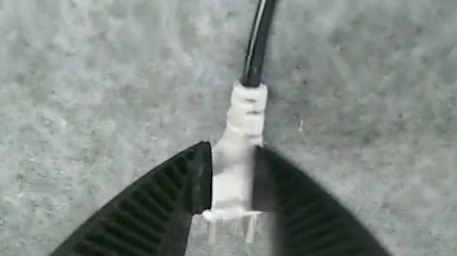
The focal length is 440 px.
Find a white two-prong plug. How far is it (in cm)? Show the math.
Pixel: (233, 152)
Edges: (230, 220), (239, 83)
Apparent size = sqrt((239 - 230)^2 + (220 - 83)^2) = 137 px
Actual size: about 4.0 cm
Depth = focal length * actual size / apparent size = 440 * 4.0 / 137 = 12.8 cm
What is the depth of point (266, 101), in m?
0.12
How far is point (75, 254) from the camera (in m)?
0.08
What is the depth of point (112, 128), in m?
0.13
